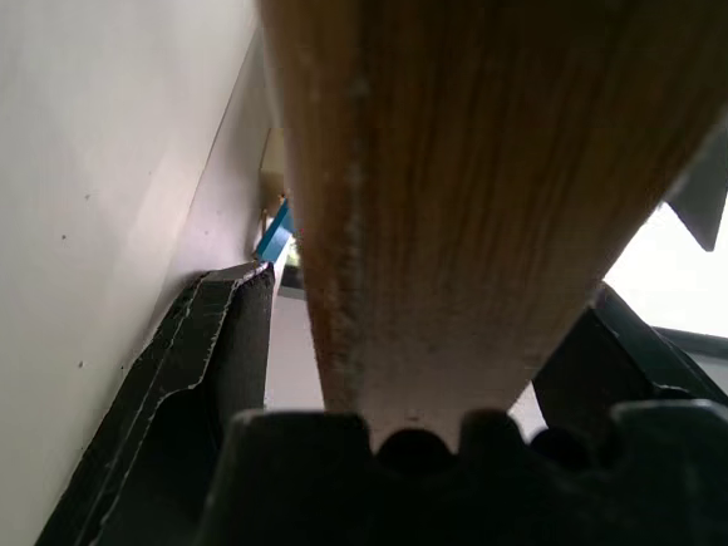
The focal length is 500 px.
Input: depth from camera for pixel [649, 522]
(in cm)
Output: About 5.1 centimeters.
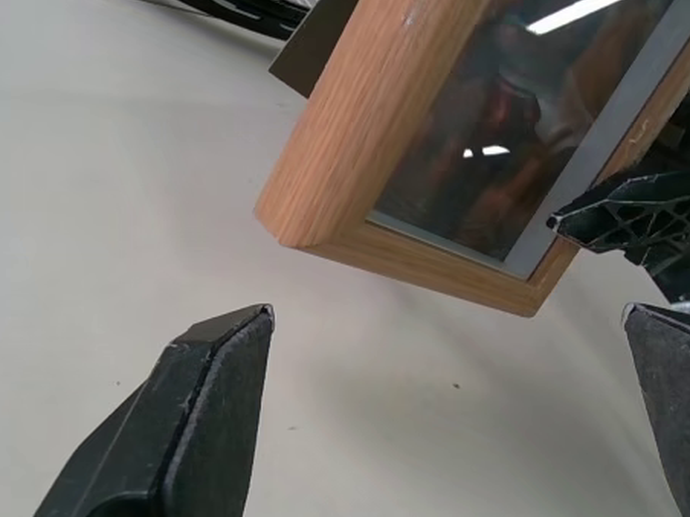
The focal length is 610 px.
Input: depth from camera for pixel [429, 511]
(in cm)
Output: About 20.2 centimeters.
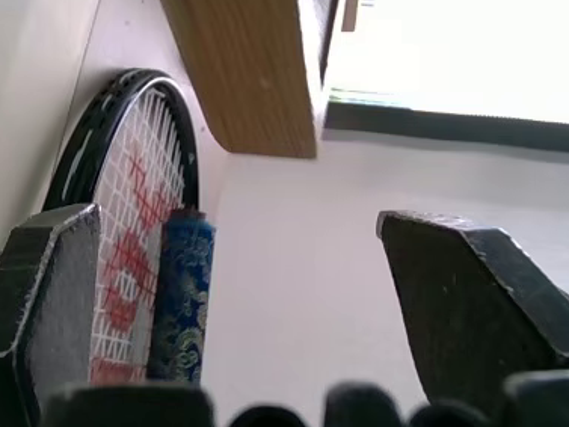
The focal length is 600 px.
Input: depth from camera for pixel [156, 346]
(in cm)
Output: About 30.6 centimeters.
